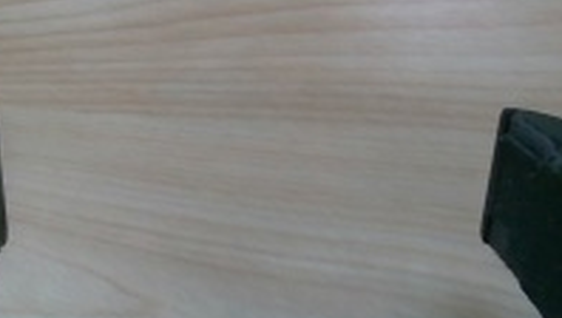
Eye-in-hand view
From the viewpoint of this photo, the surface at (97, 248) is 5.3 in away.
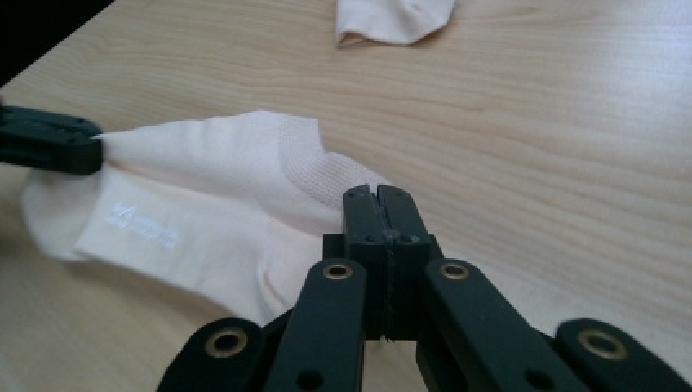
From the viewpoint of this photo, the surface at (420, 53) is 9.1 in away.
